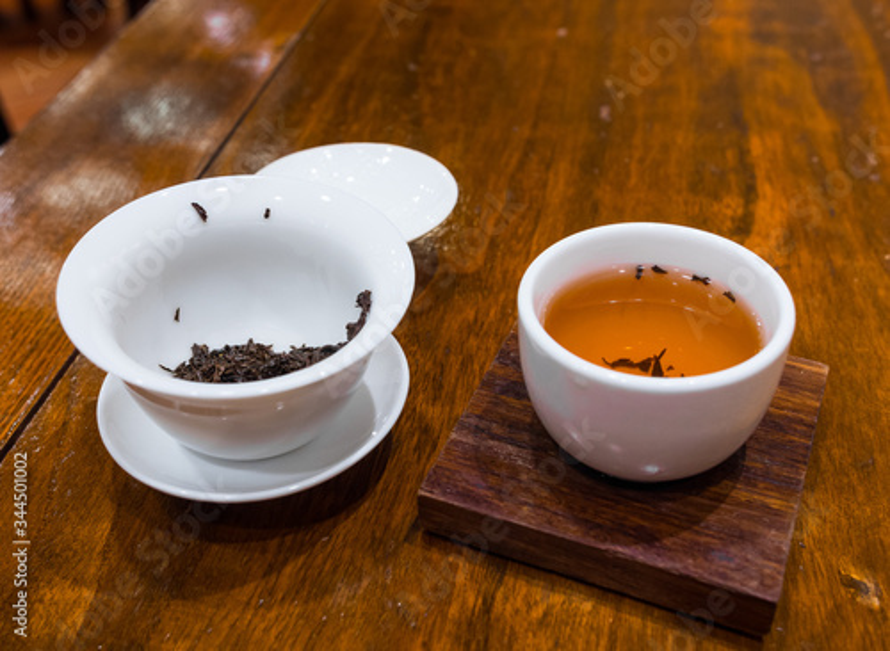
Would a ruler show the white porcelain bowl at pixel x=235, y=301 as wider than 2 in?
yep

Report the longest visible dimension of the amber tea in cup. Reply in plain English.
I'd say 2.4 in.

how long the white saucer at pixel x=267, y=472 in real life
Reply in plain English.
It's 3.1 in long.

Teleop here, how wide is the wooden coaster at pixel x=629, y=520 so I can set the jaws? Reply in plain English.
I'd say 3.9 in.

